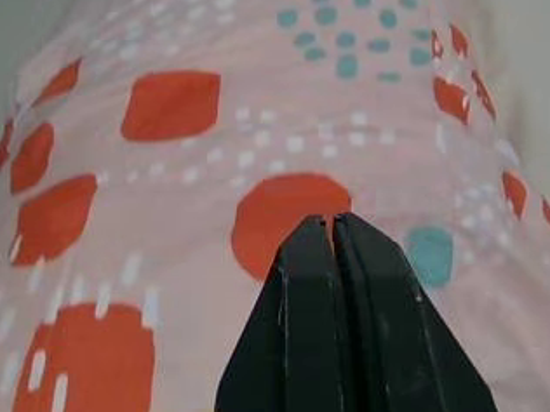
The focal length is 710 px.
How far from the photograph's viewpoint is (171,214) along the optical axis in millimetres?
342

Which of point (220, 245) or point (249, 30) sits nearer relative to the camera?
point (220, 245)

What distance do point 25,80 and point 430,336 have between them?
1.571ft

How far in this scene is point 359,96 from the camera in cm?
37.5

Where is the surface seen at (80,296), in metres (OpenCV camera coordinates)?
(-0.090, 0.041, 0.327)

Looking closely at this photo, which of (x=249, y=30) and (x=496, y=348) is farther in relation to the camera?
(x=249, y=30)

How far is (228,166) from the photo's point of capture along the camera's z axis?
1.163 feet

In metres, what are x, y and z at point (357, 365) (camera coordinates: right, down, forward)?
(0.009, 0.017, 0.079)

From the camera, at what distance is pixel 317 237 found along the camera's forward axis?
9.8 centimetres

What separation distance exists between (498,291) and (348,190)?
8.2cm

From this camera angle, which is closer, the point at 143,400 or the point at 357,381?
the point at 357,381

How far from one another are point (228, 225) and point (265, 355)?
25.2 centimetres

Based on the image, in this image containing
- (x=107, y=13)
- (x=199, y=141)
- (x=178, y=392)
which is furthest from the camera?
(x=107, y=13)

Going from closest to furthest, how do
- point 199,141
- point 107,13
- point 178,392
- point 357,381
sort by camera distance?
1. point 357,381
2. point 178,392
3. point 199,141
4. point 107,13

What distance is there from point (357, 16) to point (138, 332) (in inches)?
9.12

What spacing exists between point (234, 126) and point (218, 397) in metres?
0.303

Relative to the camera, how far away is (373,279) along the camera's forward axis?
0.281ft

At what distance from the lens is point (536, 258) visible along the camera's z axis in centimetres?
34.6

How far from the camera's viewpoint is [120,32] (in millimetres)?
465

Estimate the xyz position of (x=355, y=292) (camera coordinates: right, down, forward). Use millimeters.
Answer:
(9, 10, 85)

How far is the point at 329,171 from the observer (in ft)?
1.126

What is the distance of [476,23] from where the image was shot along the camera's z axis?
0.613 meters
